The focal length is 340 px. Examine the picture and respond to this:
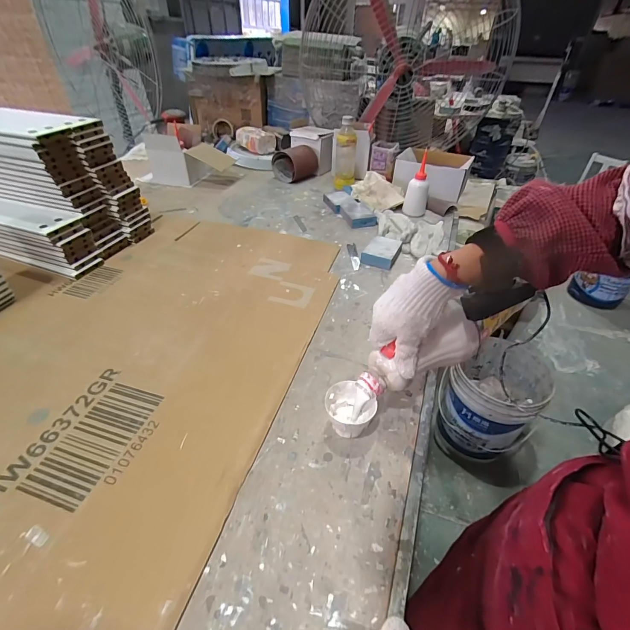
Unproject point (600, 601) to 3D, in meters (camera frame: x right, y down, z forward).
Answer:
(0.183, 0.184, 0.220)

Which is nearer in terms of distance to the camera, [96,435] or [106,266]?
[96,435]

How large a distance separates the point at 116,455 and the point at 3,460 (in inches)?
5.03

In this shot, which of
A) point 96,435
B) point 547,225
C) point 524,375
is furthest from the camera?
point 524,375

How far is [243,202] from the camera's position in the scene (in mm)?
1007

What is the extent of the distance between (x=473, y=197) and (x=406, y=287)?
1647mm

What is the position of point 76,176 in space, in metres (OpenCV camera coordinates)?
(-0.453, -0.264, 0.651)

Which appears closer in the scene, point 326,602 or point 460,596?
point 326,602

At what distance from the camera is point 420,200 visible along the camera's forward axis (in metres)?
0.955

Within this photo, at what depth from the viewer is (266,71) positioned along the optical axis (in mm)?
1335

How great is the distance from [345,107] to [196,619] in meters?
1.532

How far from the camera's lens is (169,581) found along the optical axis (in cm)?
31.8

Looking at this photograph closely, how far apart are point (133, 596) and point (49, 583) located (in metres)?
0.080

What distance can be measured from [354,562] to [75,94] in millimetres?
1973

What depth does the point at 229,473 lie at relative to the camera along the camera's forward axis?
0.398 metres

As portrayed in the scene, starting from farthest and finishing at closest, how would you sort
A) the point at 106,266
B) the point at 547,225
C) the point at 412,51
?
the point at 412,51 → the point at 106,266 → the point at 547,225

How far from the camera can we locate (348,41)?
132.7cm

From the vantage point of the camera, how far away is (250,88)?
1.323 metres

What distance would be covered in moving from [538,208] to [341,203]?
705 mm

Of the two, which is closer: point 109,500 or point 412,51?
point 109,500

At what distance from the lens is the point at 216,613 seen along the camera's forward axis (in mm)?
308

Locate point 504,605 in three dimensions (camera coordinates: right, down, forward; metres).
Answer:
(0.165, 0.252, 0.297)

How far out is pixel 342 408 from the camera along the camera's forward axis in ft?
1.504
